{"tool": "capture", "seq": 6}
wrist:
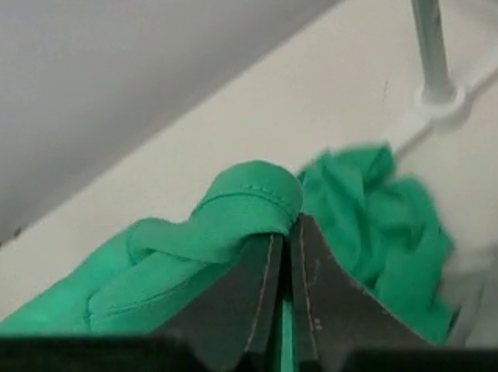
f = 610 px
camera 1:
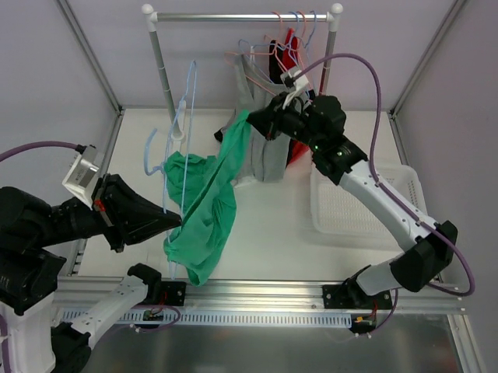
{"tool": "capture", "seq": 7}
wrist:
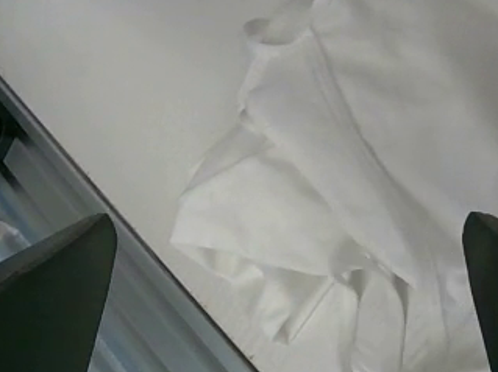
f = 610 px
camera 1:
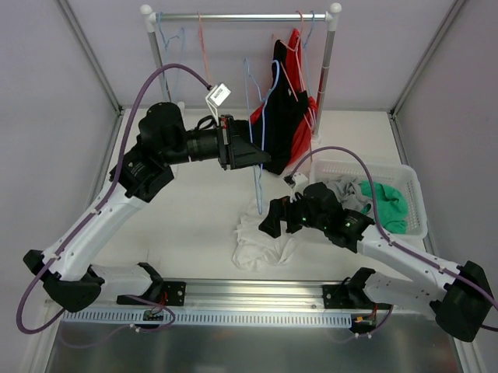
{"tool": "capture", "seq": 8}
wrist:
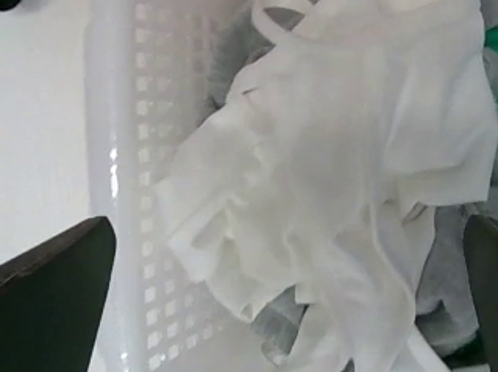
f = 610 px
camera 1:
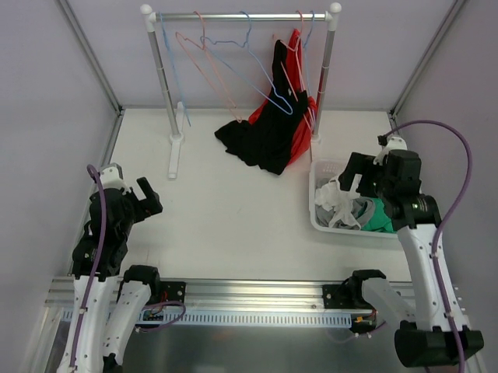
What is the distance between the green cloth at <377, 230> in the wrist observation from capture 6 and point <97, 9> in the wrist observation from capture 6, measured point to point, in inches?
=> 16.4 in
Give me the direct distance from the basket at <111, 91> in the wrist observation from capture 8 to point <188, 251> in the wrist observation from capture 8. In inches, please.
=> 2.9 in
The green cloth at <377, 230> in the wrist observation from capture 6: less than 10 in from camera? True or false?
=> false
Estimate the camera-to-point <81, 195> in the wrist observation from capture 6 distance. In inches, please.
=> 30.0 in
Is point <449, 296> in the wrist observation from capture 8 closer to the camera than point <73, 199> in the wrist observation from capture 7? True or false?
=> true
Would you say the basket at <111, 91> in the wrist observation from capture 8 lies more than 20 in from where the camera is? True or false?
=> false
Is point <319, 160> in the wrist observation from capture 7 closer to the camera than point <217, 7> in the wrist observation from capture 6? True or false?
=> true
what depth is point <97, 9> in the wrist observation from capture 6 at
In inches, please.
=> 27.9 in
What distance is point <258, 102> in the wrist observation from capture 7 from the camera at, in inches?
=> 10.2 in
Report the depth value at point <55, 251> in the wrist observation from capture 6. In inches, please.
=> 28.4 in
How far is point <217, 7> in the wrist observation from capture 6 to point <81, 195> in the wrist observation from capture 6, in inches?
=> 11.6 in
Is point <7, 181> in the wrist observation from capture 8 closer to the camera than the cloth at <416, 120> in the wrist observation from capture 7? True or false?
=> false
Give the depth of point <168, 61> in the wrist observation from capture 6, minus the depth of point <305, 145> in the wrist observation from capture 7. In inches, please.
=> 21.4 in
